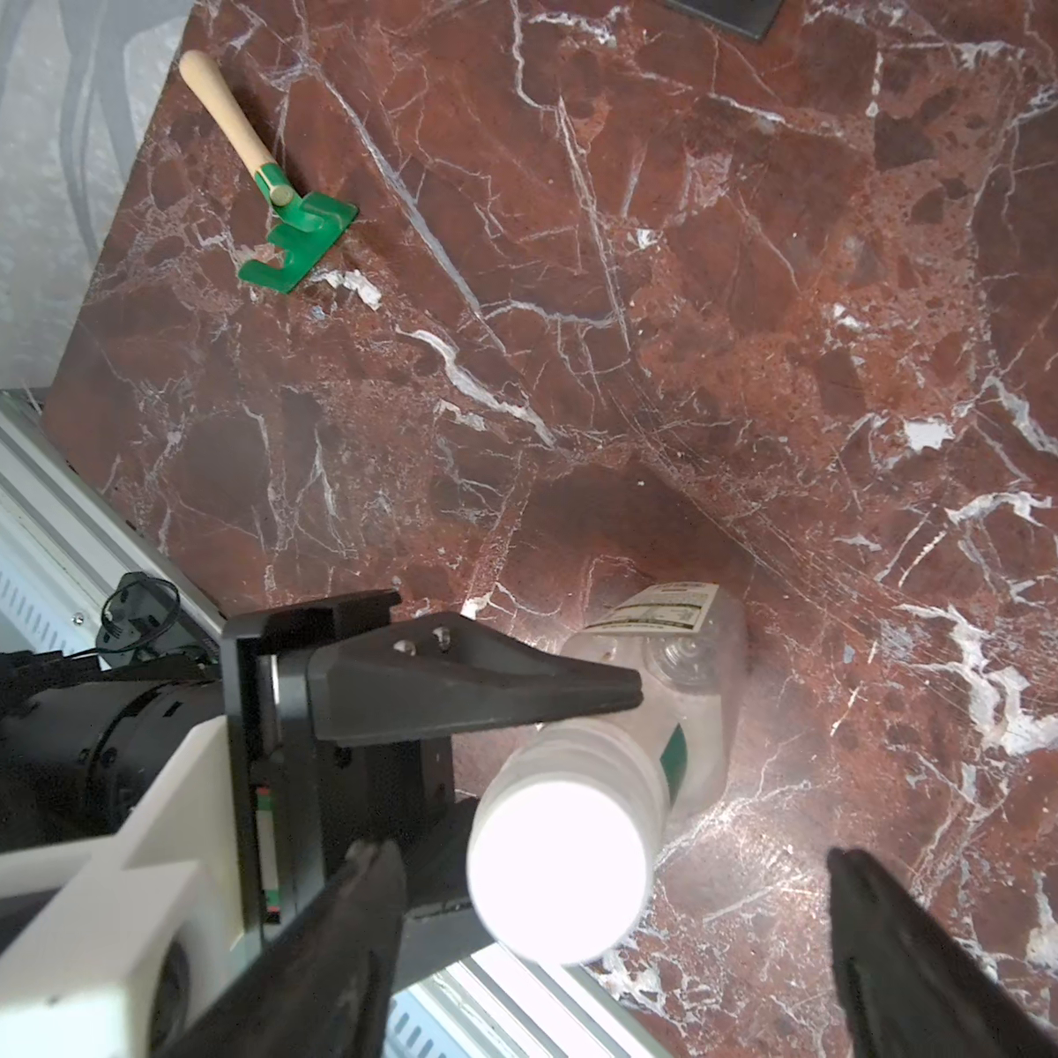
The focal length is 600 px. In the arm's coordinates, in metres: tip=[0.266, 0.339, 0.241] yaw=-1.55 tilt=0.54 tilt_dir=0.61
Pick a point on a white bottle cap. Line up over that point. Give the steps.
White bottle cap: pixel (566, 839)
Going straight down, the gripper lands at: (657, 792)
Error right in the image ≈ -0.017 m
Error up in the image ≈ -0.008 m
Image right, in the arm's axes = (cos(yaw), sin(yaw)) = (cos(-1.55), sin(-1.55)) = (0.021, -1.000)
Image up, in the arm's axes = (-sin(yaw), cos(yaw)) = (1.000, 0.021)
Move = error right × image right + error up × image up = -0.017 × (0.021, -1.000) + (-0.008) × (1.000, 0.021) = (-0.008, 0.017) m
New position = tip + move = (0.266, 0.339) + (-0.008, 0.017) = (0.258, 0.356) m
Distance to move = √((-0.008)² + 0.017²) = 0.019 m
Lined up already (within 0.02 m)? 0.019 < 0.02, so yes
